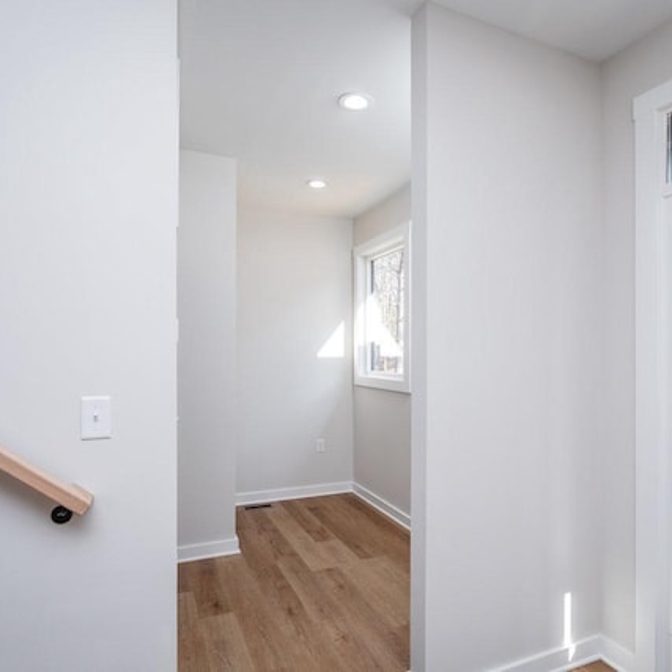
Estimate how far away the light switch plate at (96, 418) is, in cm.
132.0
